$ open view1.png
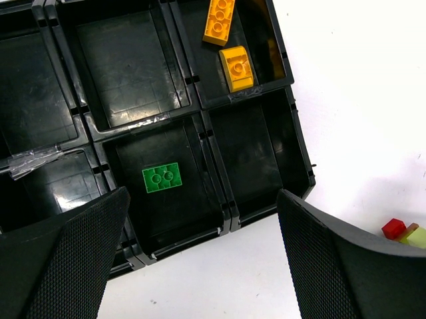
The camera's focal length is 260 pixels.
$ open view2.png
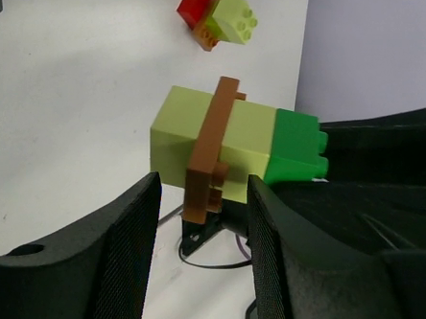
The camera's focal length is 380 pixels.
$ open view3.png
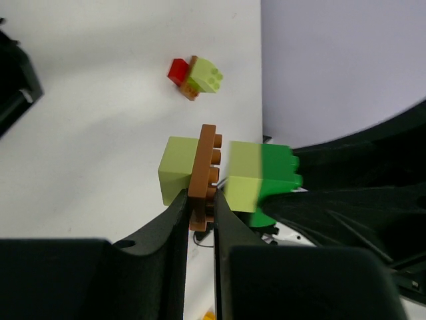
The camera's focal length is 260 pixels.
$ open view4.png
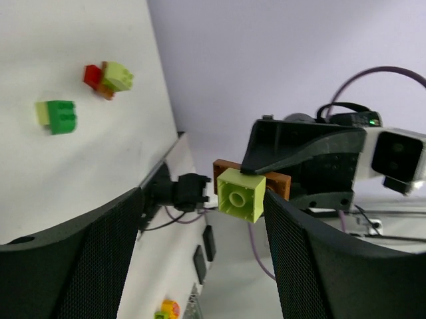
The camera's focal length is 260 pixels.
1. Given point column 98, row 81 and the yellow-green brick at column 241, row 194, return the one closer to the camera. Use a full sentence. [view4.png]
Between point column 98, row 81 and the yellow-green brick at column 241, row 194, the one closer to the camera is the yellow-green brick at column 241, row 194.
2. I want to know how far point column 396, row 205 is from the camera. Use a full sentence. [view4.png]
The photo places point column 396, row 205 at a depth of 83.8 cm.
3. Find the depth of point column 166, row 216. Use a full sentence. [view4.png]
The camera's distance to point column 166, row 216 comes out to 76.1 cm.
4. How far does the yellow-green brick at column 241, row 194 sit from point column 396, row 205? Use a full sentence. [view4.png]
The vector from point column 396, row 205 to the yellow-green brick at column 241, row 194 has a length of 88.0 cm.
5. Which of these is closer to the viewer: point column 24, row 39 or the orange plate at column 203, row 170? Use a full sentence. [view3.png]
Looking at point column 24, row 39 and the orange plate at column 203, row 170, what sits nearer the lens is the orange plate at column 203, row 170.
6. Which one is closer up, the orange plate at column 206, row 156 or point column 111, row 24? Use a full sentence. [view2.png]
Depth-wise, of the orange plate at column 206, row 156 and point column 111, row 24, the nearer is the orange plate at column 206, row 156.
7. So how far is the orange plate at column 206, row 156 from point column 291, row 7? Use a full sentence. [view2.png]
The Euclidean distance from the orange plate at column 206, row 156 to point column 291, row 7 measures 52.0 cm.
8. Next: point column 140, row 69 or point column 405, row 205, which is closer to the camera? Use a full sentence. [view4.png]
Looking at point column 140, row 69 and point column 405, row 205, the camera sits closer to point column 140, row 69.
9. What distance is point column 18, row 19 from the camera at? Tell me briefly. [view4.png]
The depth of point column 18, row 19 is 34.4 cm.
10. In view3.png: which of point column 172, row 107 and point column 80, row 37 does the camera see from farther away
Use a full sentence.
Between point column 172, row 107 and point column 80, row 37, the more distant from the lens is point column 172, row 107.
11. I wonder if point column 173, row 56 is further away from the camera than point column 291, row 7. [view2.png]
no
